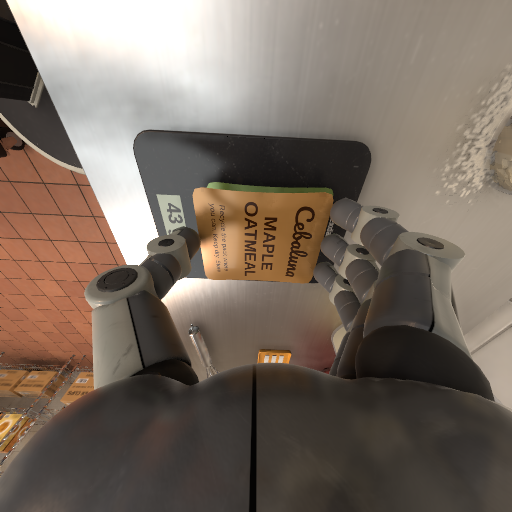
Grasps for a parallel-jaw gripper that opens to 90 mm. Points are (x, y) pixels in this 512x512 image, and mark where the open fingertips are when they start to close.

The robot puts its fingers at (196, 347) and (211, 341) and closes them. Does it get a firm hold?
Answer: Yes

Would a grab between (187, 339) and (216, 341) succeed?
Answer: Yes

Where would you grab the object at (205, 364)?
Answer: [[186, 338], [220, 350]]

